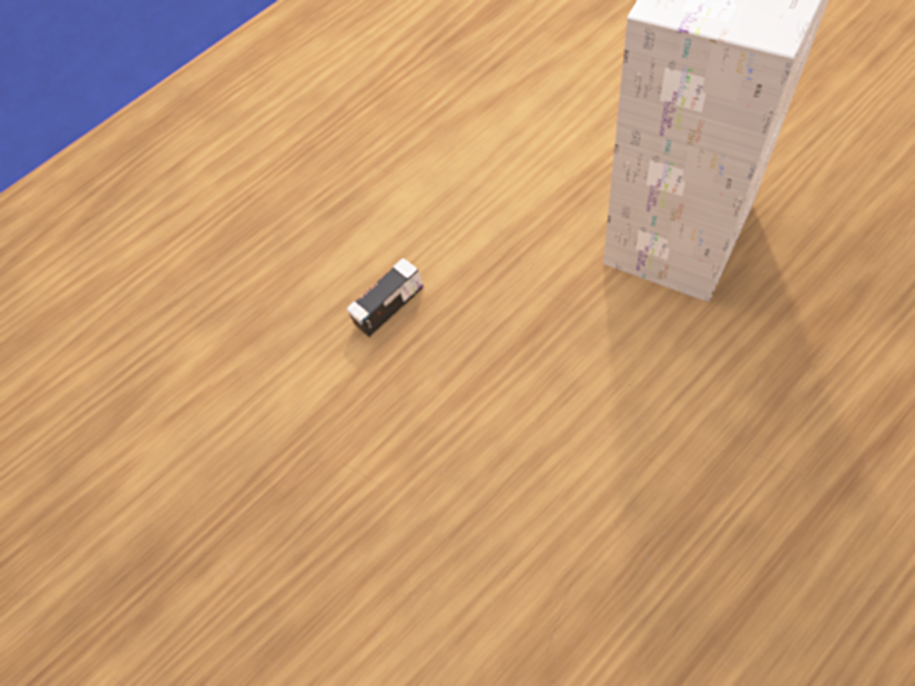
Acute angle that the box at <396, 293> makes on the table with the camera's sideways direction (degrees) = 46°
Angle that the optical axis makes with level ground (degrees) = 61°
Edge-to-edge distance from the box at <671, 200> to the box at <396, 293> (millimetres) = 125 millimetres
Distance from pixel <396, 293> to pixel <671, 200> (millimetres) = 185 millimetres
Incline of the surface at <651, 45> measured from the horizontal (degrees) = 90°
